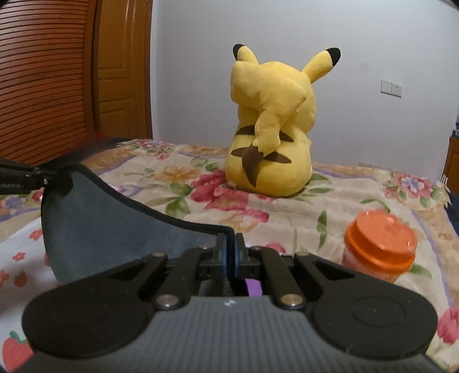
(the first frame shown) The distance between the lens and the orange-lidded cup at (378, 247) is 0.15 m.
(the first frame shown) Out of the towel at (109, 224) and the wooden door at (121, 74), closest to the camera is the towel.
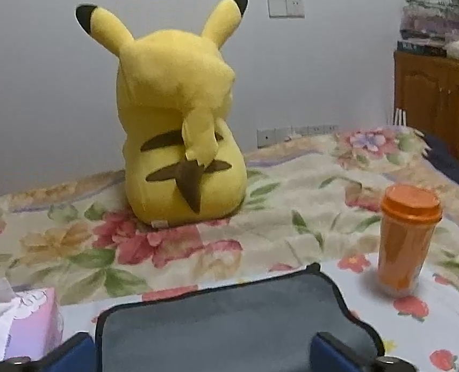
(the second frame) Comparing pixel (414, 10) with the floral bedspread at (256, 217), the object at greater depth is pixel (414, 10).
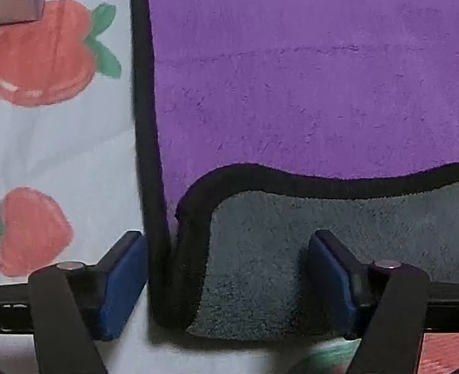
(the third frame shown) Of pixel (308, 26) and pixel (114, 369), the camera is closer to pixel (114, 369).
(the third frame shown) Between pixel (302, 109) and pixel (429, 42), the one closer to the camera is pixel (302, 109).
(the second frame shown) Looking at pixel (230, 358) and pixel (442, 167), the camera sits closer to pixel (230, 358).
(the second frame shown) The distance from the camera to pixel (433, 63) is 1.64 m.
